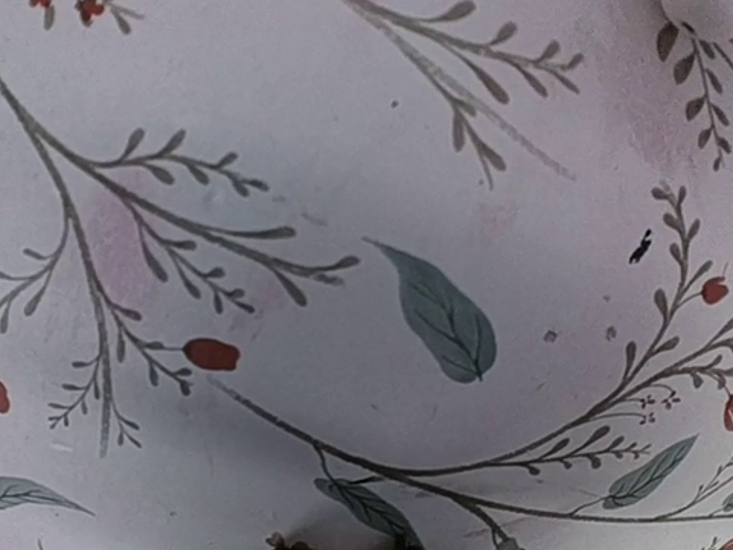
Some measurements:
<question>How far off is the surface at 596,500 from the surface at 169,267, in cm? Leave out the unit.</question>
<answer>9.1</answer>
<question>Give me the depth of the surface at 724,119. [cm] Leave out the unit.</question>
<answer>7.0</answer>
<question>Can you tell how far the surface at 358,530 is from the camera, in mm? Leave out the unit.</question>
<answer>88</answer>
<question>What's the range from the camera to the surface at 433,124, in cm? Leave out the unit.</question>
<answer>6.7</answer>
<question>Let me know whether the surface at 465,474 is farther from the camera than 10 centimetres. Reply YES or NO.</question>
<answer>NO</answer>
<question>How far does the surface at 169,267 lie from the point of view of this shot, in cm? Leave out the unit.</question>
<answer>7.0</answer>
